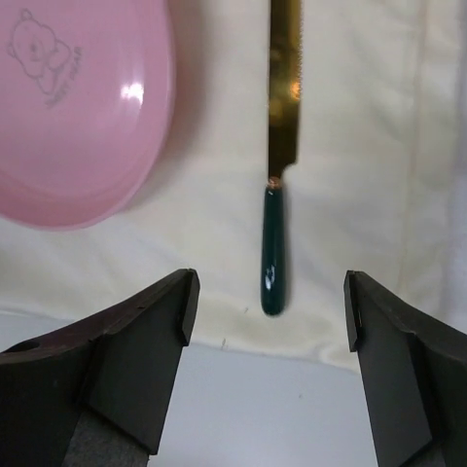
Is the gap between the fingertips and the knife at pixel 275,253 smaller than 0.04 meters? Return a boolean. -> false
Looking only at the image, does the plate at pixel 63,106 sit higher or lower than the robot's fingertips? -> higher
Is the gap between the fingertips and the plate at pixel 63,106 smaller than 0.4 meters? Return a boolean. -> true
